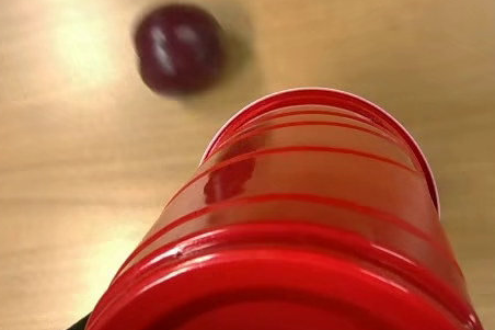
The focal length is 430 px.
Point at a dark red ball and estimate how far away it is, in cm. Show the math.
Location: (179, 38)
Edges: (171, 3), (189, 91)
Size in the image = √((189 - 171)² + (91 - 3)²) = 90 px
True size ≈ 4.7 cm
Depth = focal length · true size / size in the image = 430 · 4.7 / 90 = 22.5 cm
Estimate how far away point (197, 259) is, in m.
0.054
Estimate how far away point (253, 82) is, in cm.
26.0
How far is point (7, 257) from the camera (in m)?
0.272
